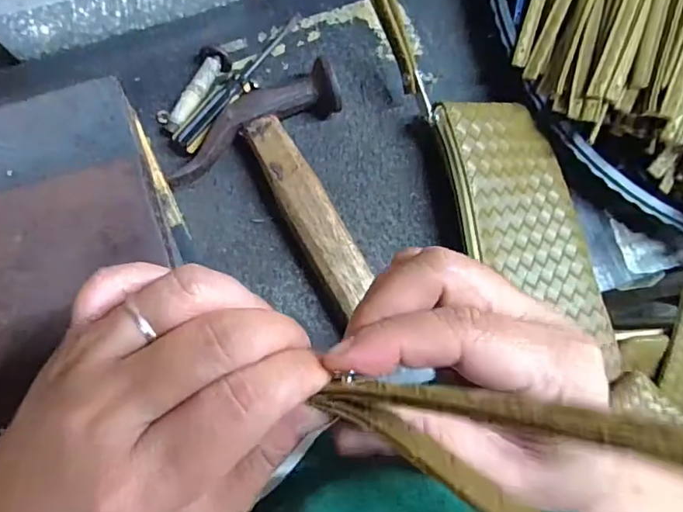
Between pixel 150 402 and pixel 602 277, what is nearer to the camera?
pixel 150 402

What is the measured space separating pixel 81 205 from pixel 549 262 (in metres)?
0.30

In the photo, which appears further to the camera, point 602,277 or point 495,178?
point 602,277

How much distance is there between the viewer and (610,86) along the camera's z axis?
0.37 m

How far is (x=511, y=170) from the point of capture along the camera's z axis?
0.37 meters

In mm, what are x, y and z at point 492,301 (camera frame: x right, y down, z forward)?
(44, 13, 162)

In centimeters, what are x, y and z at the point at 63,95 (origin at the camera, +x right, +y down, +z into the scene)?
(-15.6, -9.0, 27.5)

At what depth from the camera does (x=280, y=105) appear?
345 millimetres

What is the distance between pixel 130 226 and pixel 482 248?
0.712ft

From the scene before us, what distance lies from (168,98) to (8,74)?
0.393ft

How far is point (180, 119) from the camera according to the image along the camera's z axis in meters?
0.35

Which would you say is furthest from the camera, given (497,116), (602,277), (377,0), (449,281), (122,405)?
(602,277)

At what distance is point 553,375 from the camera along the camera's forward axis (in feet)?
0.49

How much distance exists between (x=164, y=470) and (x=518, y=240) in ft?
0.97

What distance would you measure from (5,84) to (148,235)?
0.21m

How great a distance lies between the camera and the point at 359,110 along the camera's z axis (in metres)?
0.38

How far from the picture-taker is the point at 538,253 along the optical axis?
0.37 metres

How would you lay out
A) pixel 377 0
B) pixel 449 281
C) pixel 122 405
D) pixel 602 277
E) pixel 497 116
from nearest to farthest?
pixel 122 405 → pixel 449 281 → pixel 377 0 → pixel 497 116 → pixel 602 277

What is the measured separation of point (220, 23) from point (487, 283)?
305 millimetres

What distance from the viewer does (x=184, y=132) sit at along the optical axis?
34.3 cm

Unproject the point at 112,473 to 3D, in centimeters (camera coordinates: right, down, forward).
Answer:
(-5.5, 5.2, 12.3)

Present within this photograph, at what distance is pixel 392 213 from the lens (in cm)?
36.9

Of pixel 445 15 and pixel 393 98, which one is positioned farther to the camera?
pixel 445 15
